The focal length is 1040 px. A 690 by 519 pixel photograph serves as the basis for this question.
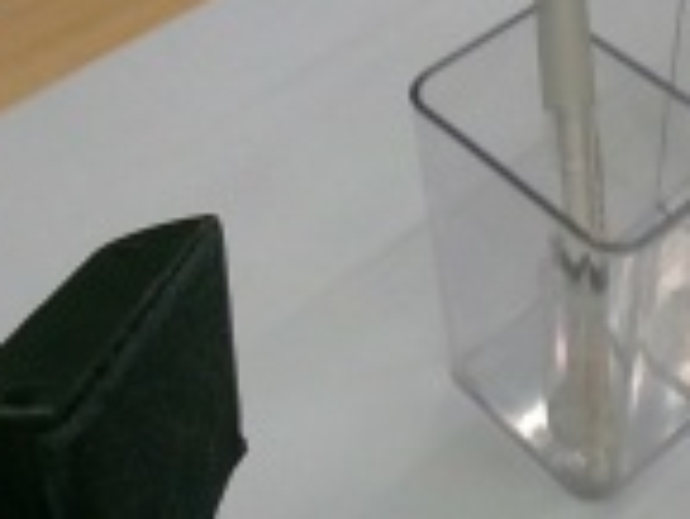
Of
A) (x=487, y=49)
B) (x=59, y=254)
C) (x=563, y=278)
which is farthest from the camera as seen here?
(x=59, y=254)

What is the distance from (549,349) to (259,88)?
18.9cm

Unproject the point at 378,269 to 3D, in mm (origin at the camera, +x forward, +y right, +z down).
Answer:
(317, 11, 3)

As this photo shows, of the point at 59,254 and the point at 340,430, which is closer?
the point at 340,430

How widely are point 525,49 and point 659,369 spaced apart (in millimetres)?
75

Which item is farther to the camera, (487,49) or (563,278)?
(487,49)

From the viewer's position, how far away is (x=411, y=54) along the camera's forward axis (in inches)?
14.85

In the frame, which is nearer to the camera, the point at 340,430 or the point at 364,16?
the point at 340,430

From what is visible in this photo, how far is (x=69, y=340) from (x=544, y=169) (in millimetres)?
162

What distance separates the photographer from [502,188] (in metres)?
0.196

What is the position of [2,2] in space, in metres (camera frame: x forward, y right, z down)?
(0.462, -0.140, -0.106)

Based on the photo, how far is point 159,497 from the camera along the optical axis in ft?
0.291

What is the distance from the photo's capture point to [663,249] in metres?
0.184

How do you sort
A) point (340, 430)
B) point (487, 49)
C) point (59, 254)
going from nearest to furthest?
1. point (487, 49)
2. point (340, 430)
3. point (59, 254)

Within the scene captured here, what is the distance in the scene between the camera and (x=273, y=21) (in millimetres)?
400

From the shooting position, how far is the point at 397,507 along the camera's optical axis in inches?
10.41

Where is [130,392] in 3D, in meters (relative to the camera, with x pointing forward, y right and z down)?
(0.083, -0.016, 0.011)

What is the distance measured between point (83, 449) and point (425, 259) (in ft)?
0.802

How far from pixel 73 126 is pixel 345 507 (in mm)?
182

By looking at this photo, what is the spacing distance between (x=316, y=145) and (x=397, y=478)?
13.0cm

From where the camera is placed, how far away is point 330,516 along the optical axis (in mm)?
266

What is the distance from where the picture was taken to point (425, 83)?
0.697 feet

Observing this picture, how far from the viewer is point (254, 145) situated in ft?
1.180
